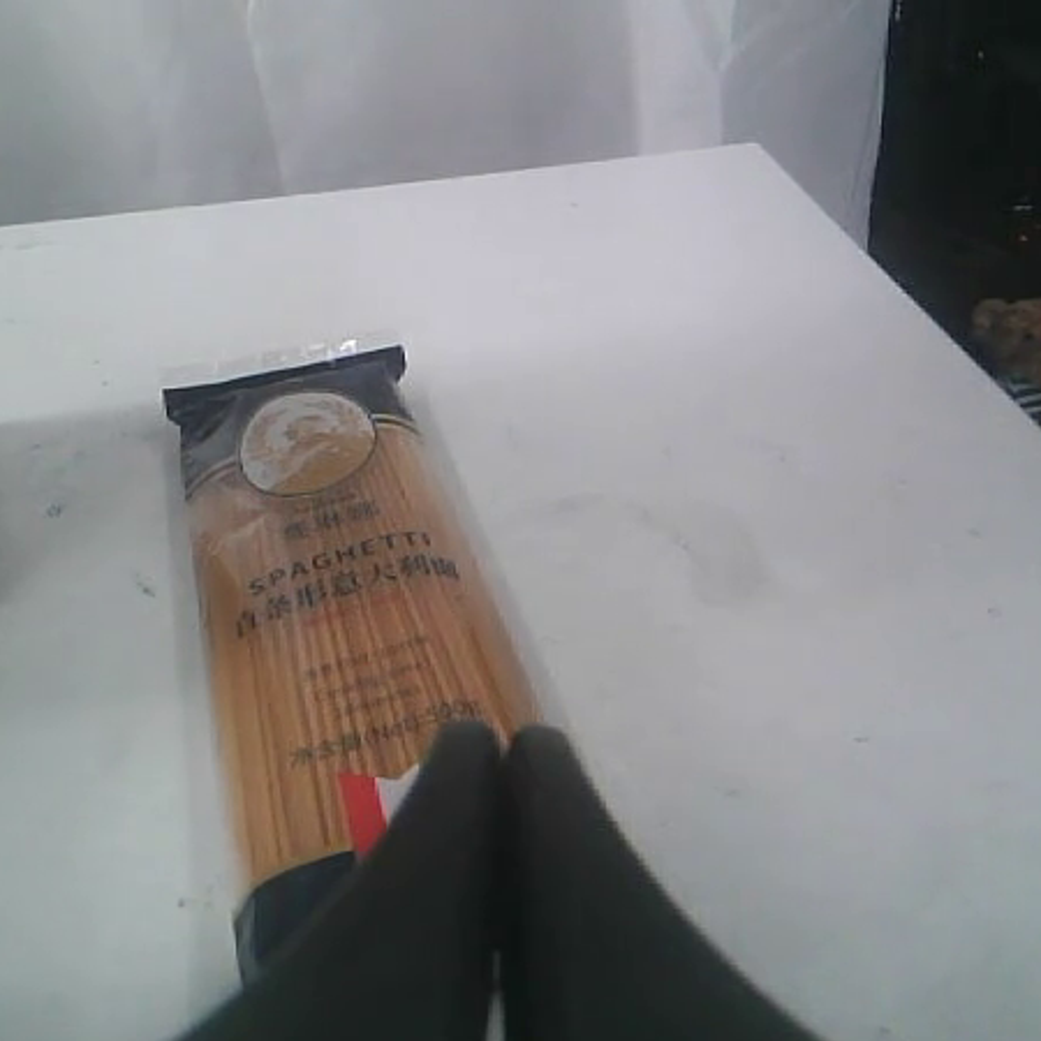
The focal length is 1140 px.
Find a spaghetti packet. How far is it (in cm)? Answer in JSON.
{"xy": [355, 630], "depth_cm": 33.6}
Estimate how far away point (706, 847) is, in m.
0.302
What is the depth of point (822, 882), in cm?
29.1
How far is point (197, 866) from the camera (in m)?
0.308
